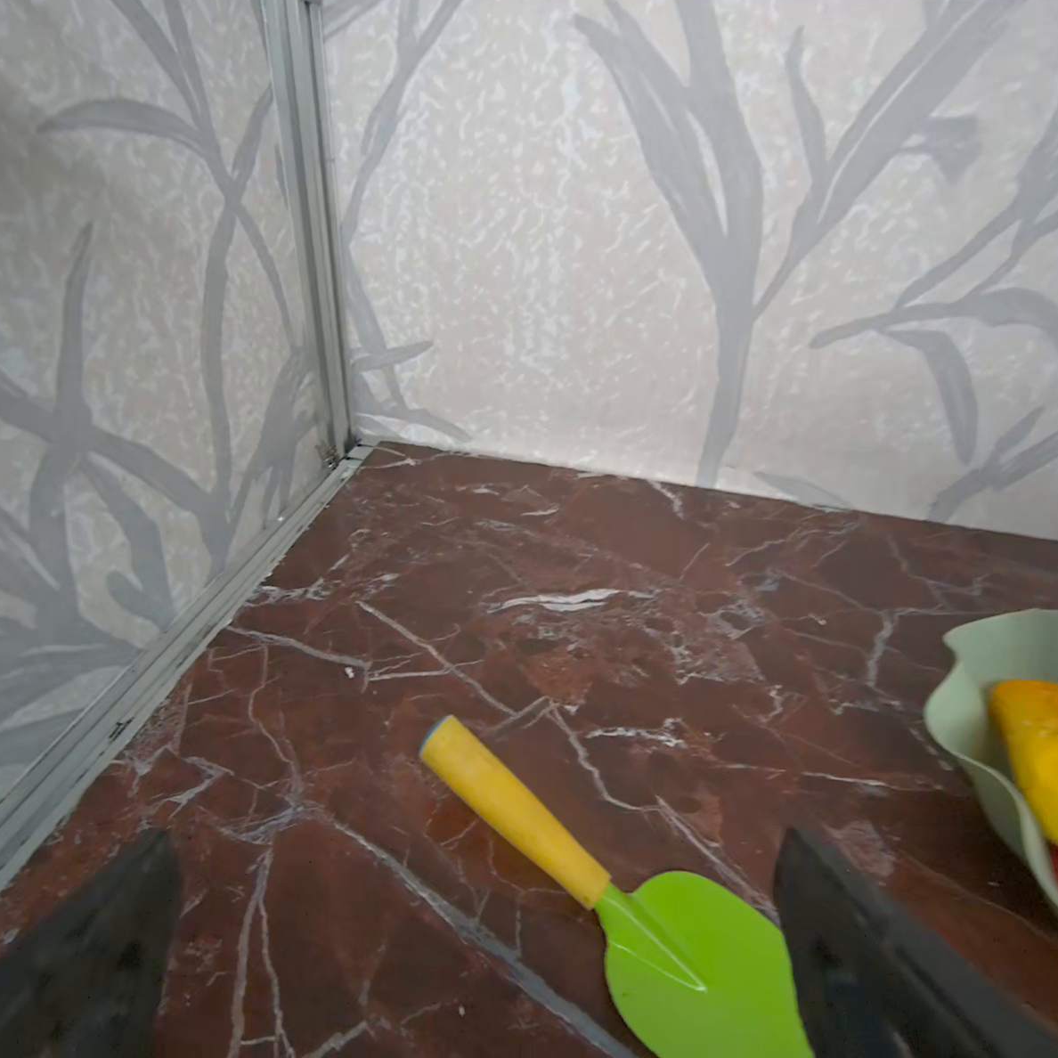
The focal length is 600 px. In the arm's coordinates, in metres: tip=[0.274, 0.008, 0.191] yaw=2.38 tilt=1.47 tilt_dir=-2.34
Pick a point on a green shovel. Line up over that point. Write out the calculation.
Green shovel: pixel (690, 952)
Going straight down, the gripper lands: below the image
Offset right in the image ≈ 0.098 m
Offset up in the image ≈ 0.068 m
Image right, in the arm's axes = (cos(yaw), sin(yaw)) = (cos(2.38), sin(2.38)) = (-0.724, 0.690)
Image up, in the arm's axes = (-sin(yaw), cos(yaw)) = (-0.690, -0.724)
Move = offset right * image right + offset up * image up = 0.098 * (-0.724, 0.690) + 0.068 * (-0.690, -0.724) = (-0.118, 0.018) m
Goal = tip + move = (0.274, 0.008) + (-0.118, 0.018) = (0.156, 0.026) m
Distance to move = sqrt((-0.118)^2 + 0.018^2) = 0.119 m
Lined up to begin with (within 0.02 m)? 0.119 >= 0.02, so no
